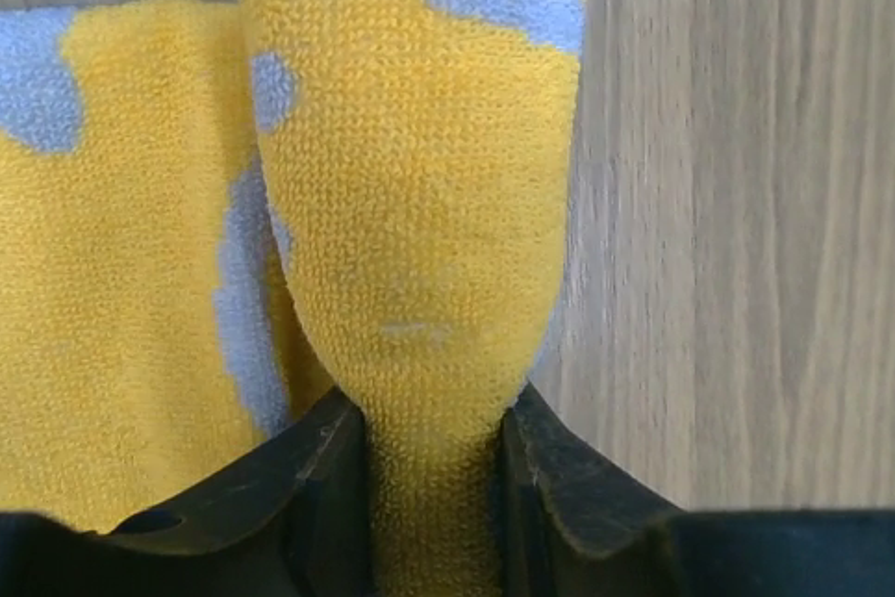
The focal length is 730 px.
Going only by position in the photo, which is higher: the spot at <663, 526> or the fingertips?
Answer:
The fingertips are higher in the photo.
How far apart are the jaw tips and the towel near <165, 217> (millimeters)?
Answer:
The Euclidean distance from the gripper fingertips to the towel near <165, 217> is 61 mm.
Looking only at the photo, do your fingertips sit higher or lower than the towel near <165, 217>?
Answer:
The fingertips are lower in the photo.
